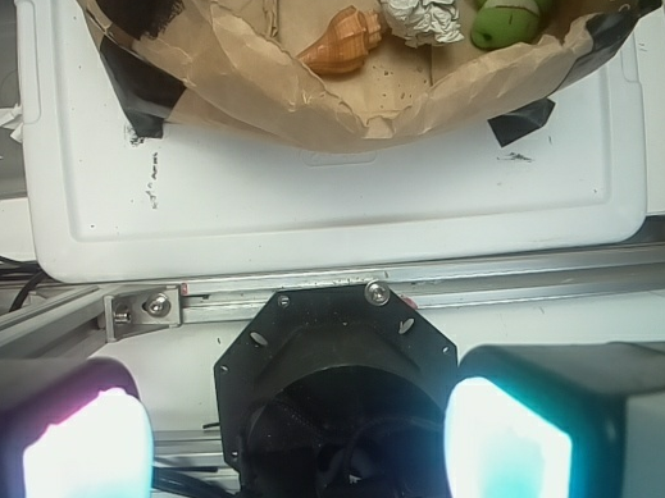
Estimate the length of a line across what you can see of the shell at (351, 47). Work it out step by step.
Actual size ≈ 3.0 cm
Endpoints: (328, 26), (365, 60)
Size in the image = sqrt((365 - 328)^2 + (60 - 26)^2) = 50 px
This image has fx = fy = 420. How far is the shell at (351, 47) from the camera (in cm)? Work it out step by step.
Depth = focal length * actual size / size in the image = 420 * 3.0 / 50 = 25.2 cm
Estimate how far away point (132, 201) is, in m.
0.28
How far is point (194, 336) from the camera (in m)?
0.28
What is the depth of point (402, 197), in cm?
27.5
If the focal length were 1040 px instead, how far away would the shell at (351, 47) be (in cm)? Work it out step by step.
Depth = focal length * actual size / size in the image = 1040 * 3.0 / 50 = 62.4 cm
